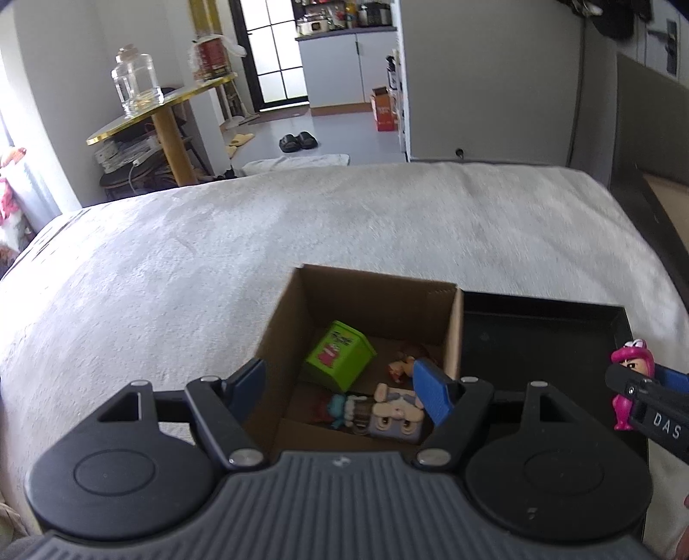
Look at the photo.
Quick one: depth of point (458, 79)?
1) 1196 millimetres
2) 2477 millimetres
1) 1196 millimetres
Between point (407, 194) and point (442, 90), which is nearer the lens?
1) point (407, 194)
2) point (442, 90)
1) point (407, 194)
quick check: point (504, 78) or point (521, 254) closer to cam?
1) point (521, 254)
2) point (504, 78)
1) point (521, 254)
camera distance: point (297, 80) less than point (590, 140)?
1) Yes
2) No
2) No
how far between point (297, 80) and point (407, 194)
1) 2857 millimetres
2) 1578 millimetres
1) 2857 millimetres
